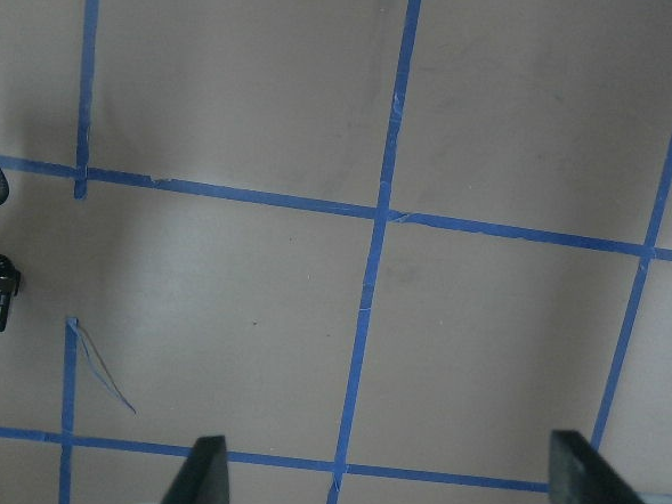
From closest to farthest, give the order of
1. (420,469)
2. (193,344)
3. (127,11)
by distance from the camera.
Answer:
1. (127,11)
2. (193,344)
3. (420,469)

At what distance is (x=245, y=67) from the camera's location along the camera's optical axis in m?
0.419

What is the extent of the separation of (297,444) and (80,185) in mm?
292

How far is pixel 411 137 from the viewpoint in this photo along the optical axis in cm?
43.4

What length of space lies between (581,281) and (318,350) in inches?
9.45

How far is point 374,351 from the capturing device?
1.547 ft

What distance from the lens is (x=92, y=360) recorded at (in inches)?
18.24

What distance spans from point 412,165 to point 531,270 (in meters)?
0.141

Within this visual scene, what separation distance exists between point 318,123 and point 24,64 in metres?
0.230

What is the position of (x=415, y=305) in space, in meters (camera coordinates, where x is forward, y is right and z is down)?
(0.464, 0.070, 0.047)

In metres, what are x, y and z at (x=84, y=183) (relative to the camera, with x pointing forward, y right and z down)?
(0.432, -0.202, -0.056)

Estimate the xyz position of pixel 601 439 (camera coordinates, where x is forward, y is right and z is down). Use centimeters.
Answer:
(49.9, 25.3, 17.9)

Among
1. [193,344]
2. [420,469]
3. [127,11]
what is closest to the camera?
[127,11]

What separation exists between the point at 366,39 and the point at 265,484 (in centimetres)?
40.1

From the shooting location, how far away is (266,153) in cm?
43.3

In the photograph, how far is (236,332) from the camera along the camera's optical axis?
0.463 m

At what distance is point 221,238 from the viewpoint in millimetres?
446

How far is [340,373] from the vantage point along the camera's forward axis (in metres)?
0.474

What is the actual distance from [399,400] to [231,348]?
0.159 meters

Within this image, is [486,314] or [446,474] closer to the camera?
[486,314]

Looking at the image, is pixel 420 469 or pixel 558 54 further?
pixel 420 469

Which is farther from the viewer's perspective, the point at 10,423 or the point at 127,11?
the point at 10,423

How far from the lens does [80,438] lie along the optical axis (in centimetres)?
47.7
